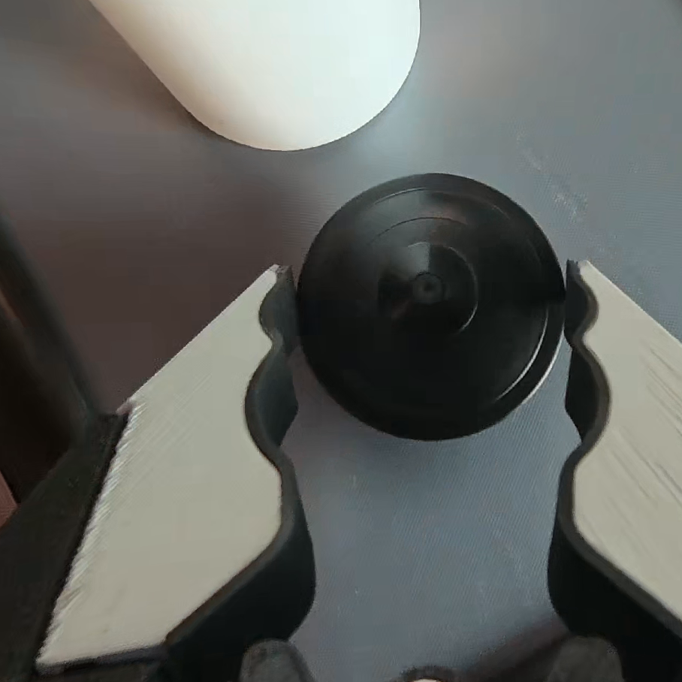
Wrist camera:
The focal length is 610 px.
How much farther from the viewer is the surface at (395, 40) than the surface at (307, 17)?
=> 0.027 m.
Can you tell me which is farther away, the surface at (459, 46) or the surface at (561, 557)?
=> The surface at (459, 46).
Need the closer of the surface at (470, 638) and the surface at (578, 352) to the camera.
=> The surface at (578, 352).
Please estimate how far the surface at (459, 46) lies from the surface at (395, 40).
=> 0.029 m.
